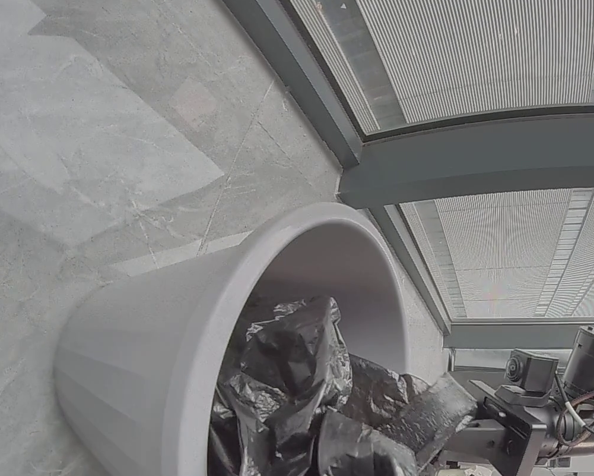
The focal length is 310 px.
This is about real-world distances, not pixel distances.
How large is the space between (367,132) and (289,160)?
0.262m

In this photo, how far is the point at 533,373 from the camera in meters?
0.185

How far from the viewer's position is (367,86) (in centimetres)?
64.5

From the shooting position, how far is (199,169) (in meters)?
0.386

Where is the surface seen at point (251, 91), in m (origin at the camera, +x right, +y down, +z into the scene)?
(-0.076, -0.230, 0.480)

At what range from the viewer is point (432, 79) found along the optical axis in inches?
22.68

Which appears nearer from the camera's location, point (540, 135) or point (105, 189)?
point (105, 189)

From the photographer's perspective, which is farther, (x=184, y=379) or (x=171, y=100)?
(x=171, y=100)

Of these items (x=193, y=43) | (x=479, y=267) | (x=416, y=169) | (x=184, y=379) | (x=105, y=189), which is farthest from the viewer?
(x=479, y=267)

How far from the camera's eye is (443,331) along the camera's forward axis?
5.488ft

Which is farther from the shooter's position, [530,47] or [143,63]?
[530,47]

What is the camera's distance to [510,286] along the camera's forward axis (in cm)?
120.8

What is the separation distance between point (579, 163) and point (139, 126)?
0.655 meters

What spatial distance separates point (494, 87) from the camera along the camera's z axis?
524 mm

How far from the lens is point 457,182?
536mm

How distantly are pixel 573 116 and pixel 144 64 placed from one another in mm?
714

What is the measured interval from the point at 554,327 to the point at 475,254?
93.7cm

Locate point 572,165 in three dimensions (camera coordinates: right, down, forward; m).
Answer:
(0.466, -0.155, 0.408)

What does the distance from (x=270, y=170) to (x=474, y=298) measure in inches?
53.41

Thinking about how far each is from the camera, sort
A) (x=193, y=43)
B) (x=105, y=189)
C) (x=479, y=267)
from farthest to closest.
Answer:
(x=479, y=267) > (x=193, y=43) > (x=105, y=189)

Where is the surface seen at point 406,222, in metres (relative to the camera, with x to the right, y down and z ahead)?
(0.354, -0.058, 0.974)

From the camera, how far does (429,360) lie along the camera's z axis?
4.557 feet

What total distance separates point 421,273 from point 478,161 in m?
0.700
